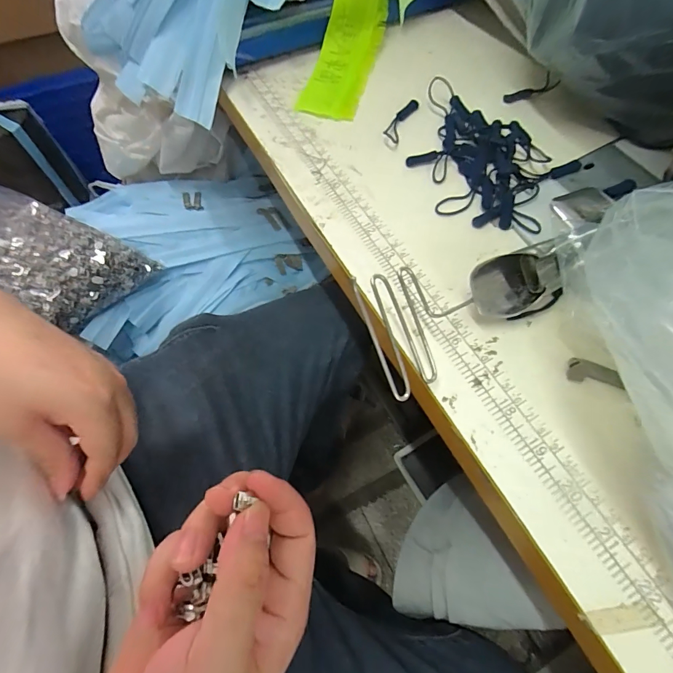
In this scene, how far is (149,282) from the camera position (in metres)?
0.521

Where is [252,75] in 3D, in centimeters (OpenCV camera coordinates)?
(-8.1, -25.2, 36.0)

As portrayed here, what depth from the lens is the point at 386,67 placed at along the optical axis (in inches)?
13.77

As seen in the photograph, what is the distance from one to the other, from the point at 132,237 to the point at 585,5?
54.0 cm

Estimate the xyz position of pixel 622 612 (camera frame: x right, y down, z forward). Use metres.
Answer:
(0.137, 0.132, 0.178)

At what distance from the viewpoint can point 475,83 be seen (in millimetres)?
338

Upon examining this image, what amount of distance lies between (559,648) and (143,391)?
796 millimetres

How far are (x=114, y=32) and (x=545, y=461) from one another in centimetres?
46.1

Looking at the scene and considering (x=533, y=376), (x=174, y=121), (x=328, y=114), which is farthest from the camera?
(x=174, y=121)

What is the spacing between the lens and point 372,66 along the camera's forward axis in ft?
1.171

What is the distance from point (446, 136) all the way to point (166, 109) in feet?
1.316

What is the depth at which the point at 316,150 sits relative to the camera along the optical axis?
31.8 cm

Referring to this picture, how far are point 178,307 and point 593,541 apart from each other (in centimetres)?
53.3

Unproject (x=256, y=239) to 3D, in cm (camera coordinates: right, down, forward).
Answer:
(-12.0, -14.6, 56.2)

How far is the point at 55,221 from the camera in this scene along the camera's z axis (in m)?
0.472

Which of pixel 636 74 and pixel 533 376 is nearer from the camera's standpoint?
pixel 533 376

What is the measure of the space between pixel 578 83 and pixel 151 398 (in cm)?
45.8

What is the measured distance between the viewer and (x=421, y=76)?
338 millimetres

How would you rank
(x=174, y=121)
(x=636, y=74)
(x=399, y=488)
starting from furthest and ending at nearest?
(x=399, y=488) > (x=174, y=121) > (x=636, y=74)

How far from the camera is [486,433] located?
0.216 m

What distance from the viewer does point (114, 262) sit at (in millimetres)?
476

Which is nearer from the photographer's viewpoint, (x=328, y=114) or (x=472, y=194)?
(x=472, y=194)

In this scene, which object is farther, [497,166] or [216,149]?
[216,149]
